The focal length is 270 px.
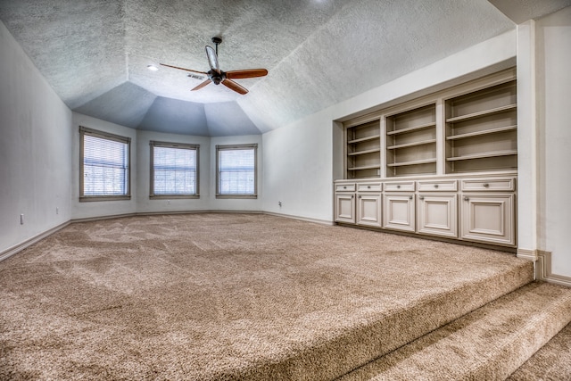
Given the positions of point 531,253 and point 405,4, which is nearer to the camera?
point 531,253

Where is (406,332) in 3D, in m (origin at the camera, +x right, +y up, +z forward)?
(0.65, -0.76, 1.48)

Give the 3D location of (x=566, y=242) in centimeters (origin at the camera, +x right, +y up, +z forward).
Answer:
(242, -45, 237)

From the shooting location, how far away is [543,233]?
2488mm

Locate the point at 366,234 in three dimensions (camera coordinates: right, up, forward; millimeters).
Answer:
(1233, -668, 4195)

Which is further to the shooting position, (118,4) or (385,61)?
(385,61)

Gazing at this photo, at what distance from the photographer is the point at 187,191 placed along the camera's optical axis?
8.16 m

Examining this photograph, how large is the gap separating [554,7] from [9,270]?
5.18 m

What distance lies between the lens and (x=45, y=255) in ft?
9.32

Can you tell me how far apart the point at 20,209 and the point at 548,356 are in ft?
16.3

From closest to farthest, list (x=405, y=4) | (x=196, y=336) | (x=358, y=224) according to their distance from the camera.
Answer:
(x=196, y=336) → (x=405, y=4) → (x=358, y=224)

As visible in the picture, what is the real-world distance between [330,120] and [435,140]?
207 cm

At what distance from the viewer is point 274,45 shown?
170 inches

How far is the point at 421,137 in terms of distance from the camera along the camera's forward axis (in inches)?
169

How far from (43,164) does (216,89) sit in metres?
3.48

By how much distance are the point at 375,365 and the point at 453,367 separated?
0.35 metres

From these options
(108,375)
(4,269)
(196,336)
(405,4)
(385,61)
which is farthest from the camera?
(385,61)

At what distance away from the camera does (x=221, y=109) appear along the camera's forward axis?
287 inches

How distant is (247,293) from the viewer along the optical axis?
173 cm

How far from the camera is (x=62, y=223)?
16.3ft

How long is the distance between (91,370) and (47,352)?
29cm

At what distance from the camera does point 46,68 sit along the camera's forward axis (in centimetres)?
384

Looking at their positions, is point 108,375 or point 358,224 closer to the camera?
point 108,375
